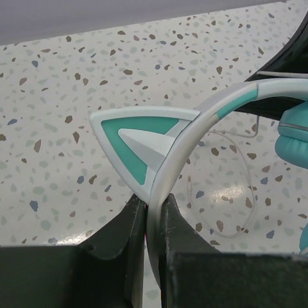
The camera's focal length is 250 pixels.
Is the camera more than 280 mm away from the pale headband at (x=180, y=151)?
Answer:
No
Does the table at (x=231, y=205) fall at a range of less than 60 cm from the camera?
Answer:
Yes
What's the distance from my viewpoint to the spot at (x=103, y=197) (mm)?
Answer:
Close to 460 mm.
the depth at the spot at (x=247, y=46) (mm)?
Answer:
About 633 mm.
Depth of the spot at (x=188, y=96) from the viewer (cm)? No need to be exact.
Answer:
It's about 56 cm away.
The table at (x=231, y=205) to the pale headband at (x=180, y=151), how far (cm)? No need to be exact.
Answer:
Best guess: 38 cm.
